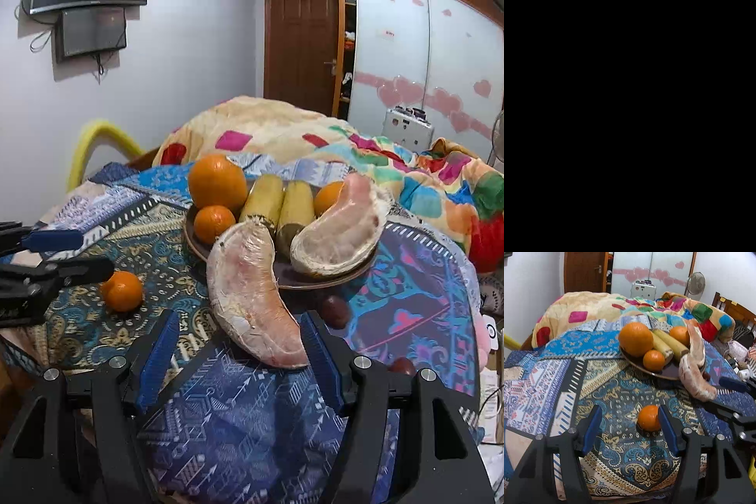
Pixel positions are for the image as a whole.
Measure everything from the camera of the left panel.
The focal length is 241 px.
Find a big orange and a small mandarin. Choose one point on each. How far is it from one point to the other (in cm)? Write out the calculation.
Big orange: at (217, 181), depth: about 20.9 cm
Small mandarin: at (213, 224), depth: about 19.9 cm
Difference across the image: about 4.1 cm
Depth difference = 20.9 - 19.9 = 1.0 cm
Total distance = sqrt(difference across the image^2 + depth difference^2) = sqrt(4.1^2 + 1.0^2) = 4.2 cm
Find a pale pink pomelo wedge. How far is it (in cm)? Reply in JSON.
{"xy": [338, 233], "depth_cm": 17.4}
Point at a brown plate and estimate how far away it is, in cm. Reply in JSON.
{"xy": [342, 277], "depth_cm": 16.9}
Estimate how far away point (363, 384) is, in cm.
6.1
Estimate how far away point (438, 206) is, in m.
0.40
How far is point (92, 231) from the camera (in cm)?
25.3
